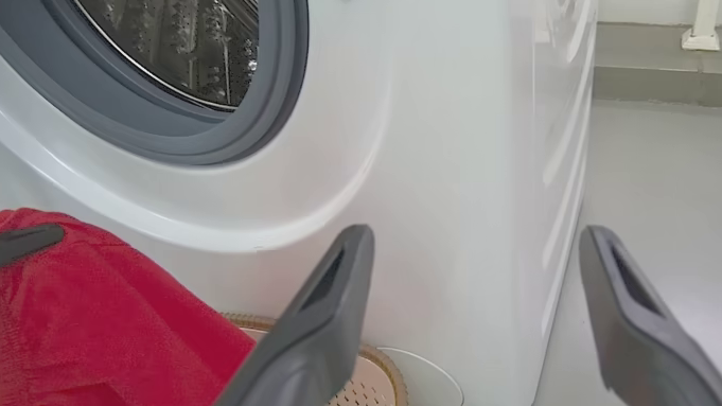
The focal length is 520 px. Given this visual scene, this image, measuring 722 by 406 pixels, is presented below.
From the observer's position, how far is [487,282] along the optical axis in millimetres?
347

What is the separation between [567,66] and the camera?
0.40m

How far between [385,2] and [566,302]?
0.47 meters

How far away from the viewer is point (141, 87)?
0.51m

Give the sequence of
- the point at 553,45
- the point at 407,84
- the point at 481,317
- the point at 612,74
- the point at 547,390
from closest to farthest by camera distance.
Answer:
the point at 407,84 → the point at 553,45 → the point at 481,317 → the point at 547,390 → the point at 612,74

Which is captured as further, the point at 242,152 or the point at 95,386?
the point at 242,152

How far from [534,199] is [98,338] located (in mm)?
258

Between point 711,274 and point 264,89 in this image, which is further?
point 711,274

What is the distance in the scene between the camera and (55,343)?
0.921ft

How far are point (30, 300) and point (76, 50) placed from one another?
289mm

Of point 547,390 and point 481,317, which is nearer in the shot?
point 481,317

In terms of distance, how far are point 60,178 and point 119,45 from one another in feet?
0.44

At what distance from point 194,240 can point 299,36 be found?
24.7 centimetres

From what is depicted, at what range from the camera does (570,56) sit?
402mm

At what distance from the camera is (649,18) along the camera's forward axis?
3.231ft

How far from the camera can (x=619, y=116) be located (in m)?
0.91

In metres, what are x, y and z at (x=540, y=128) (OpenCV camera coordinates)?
(0.111, -0.046, 0.311)

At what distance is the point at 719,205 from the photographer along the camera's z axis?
0.68 metres

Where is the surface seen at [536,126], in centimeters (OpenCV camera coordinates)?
(10.6, -4.6, 30.3)

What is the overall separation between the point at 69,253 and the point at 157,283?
4.5 centimetres

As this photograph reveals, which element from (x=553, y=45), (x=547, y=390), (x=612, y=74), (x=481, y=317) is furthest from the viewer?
(x=612, y=74)

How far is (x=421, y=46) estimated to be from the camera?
0.26m

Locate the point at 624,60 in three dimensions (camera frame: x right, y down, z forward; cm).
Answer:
(51.3, -27.7, 92.9)
